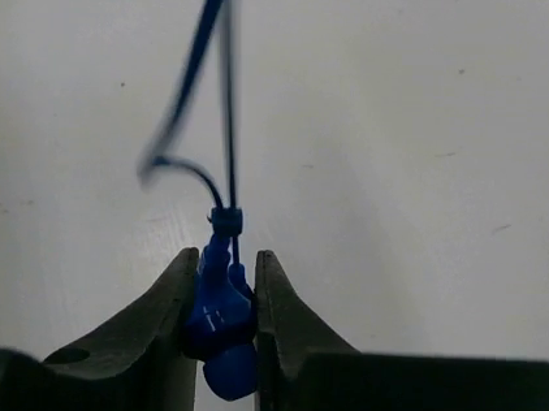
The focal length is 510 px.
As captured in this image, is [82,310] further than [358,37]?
No

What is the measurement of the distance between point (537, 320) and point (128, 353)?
1.010ft

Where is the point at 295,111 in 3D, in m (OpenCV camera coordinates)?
(0.015, -0.070, 0.378)

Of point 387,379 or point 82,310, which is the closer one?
point 387,379

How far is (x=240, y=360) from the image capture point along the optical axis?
0.368 feet

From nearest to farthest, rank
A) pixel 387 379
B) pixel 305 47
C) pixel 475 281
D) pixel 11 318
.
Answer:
pixel 387 379 < pixel 11 318 < pixel 475 281 < pixel 305 47

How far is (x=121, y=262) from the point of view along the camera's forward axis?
0.298 metres

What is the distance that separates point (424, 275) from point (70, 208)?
224 mm

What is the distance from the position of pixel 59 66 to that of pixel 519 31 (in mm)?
395

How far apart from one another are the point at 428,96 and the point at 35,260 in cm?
30.7

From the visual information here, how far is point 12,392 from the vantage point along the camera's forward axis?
1.32 inches

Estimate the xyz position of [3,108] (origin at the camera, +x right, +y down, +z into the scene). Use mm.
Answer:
(-188, -67, 341)

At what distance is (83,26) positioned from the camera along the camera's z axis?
39.1cm

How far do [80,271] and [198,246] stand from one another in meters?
0.070

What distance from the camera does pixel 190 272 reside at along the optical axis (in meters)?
0.122

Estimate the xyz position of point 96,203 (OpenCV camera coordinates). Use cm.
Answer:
(-11.2, -0.1, 31.5)

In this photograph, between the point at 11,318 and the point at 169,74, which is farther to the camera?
the point at 169,74

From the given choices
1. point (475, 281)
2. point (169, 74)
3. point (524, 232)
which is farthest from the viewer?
point (169, 74)

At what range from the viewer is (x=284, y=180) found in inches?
13.56

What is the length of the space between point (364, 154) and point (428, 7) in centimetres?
18.9

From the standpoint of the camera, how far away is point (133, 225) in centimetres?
31.1

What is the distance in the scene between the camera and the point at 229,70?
38.5 centimetres

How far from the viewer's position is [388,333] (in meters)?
0.301
